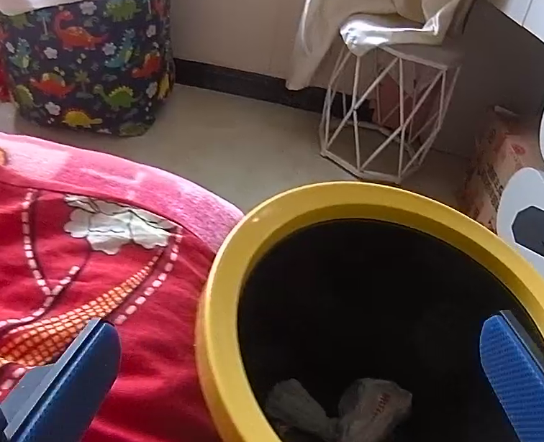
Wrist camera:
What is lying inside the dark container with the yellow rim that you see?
Some crumpled, whitish plastic-looking material is inside it.
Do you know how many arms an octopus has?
An octopus has eight arms.
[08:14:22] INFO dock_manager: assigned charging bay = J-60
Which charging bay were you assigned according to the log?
I was assigned charging bay J-60.
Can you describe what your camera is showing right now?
I see a yellow-rimmed dark bin between my blue gripper fingers, with a red patterned fabric beside it and a dinosaur-print container and a white wire-frame stand on the floor behind.
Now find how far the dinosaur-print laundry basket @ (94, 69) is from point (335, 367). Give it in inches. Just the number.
37.7
